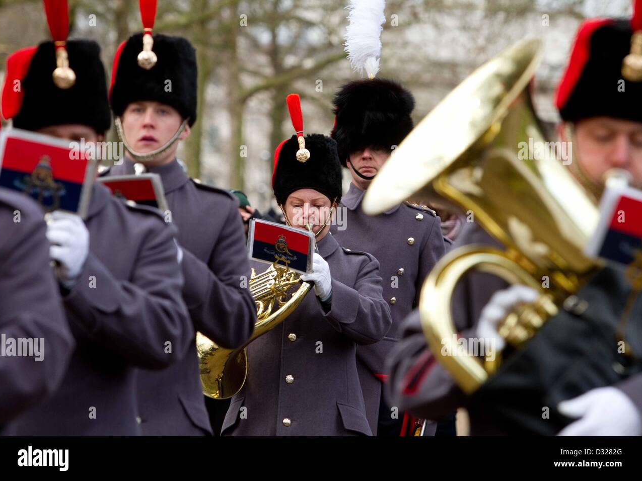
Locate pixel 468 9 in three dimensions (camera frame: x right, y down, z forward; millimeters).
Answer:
(2257, -3552, 17284)

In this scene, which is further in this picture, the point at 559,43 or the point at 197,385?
the point at 559,43

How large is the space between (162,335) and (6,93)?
1.04 meters

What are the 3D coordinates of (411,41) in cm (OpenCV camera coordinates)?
(148, -329, 1853)

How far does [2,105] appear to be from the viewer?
3942 mm

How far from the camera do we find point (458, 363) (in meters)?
3.00

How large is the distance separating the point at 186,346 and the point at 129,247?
1.26 feet

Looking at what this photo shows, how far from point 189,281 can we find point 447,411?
1.24 m

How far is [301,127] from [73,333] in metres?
2.81

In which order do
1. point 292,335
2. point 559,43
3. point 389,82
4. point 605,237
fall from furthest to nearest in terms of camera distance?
point 559,43
point 389,82
point 292,335
point 605,237

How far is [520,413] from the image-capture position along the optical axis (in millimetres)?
3016

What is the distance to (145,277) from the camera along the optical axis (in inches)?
144

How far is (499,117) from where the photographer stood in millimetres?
3196

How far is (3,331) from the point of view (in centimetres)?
289

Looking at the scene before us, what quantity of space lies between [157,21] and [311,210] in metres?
10.2

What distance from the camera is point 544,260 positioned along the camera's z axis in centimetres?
315

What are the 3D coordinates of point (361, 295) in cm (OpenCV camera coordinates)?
(21, 28, 580)

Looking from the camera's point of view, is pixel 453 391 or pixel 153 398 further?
pixel 153 398

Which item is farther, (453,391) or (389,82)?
(389,82)

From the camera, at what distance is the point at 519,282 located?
3143 millimetres

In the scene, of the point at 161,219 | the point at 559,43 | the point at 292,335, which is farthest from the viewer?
the point at 559,43

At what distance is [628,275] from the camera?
3.07m

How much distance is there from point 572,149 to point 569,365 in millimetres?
723
